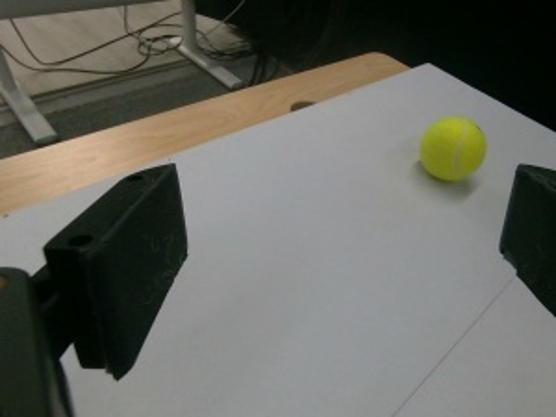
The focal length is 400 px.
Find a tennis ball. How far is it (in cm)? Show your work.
Pixel: (453, 145)
Opposite edges: (421, 149), (486, 149)
Size in pixels = 486 − 421 = 65 px
Physical size ≈ 6.3 cm
Distance from the camera = focal length × physical size / size in pixels = 400 × 6.3 / 65 = 38.8 cm
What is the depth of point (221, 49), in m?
2.12
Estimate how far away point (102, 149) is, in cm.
41.9
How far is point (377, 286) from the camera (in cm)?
32.1
